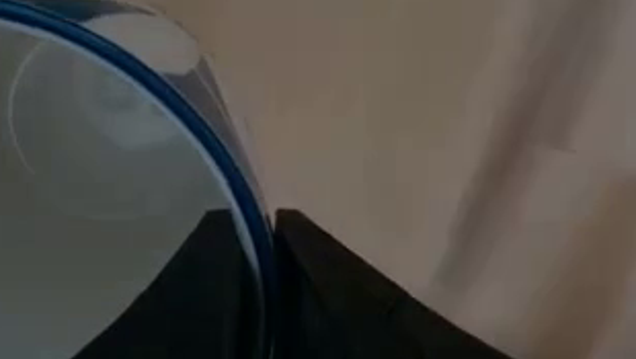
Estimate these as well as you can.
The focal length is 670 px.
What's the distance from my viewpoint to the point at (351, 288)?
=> about 3.1 inches
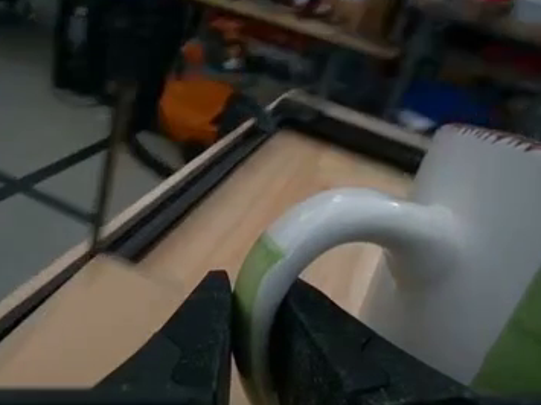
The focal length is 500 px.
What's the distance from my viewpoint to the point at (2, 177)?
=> about 74.3 inches
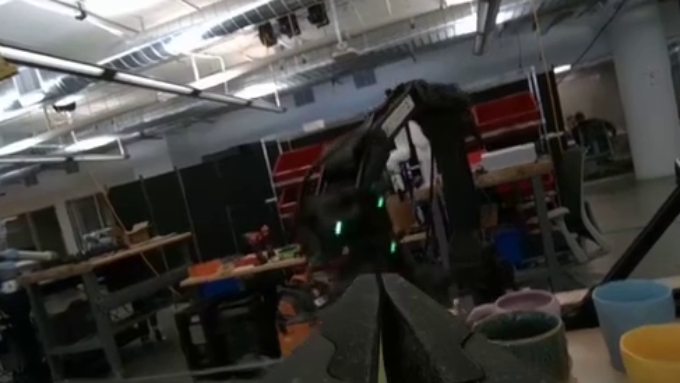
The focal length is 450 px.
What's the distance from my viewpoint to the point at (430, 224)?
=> about 109.2 inches
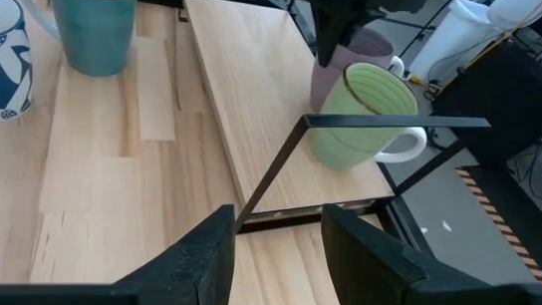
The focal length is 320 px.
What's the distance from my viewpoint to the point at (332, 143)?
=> about 14.3 inches
